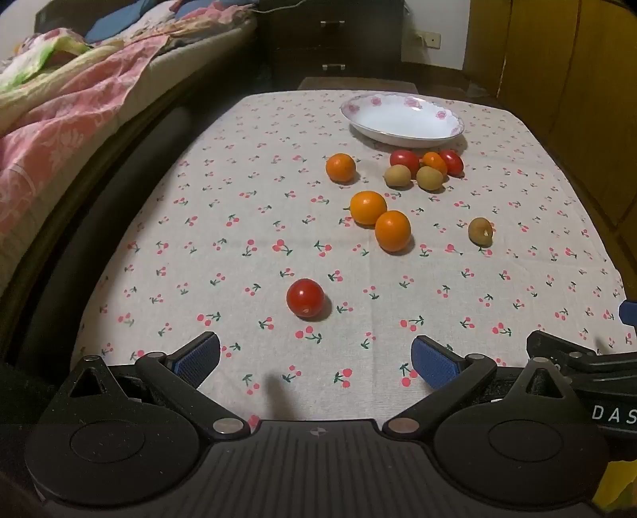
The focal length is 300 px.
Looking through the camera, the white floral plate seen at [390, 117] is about 436 mm away.
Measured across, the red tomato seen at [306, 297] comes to 28 mm.
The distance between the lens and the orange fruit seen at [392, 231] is 250 mm.
